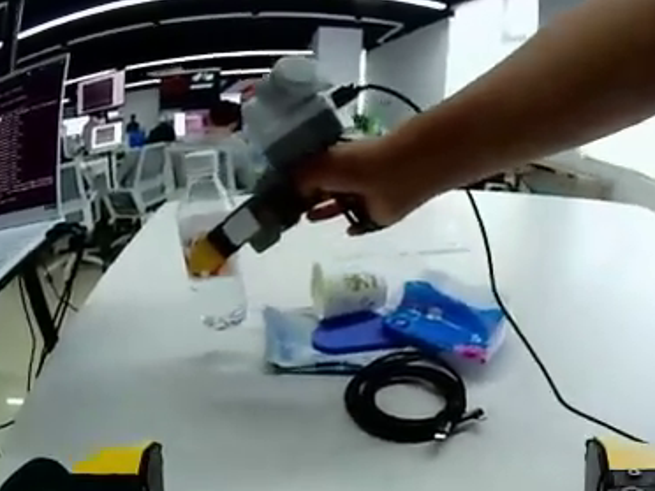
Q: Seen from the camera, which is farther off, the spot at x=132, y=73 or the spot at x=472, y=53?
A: spot at x=132, y=73
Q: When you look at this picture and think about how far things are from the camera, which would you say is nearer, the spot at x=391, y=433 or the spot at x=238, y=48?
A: spot at x=391, y=433
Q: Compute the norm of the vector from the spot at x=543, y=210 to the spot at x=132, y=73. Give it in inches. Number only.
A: 269.0
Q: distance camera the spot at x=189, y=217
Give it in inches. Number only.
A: 12.8
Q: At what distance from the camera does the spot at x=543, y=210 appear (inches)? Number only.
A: 44.5
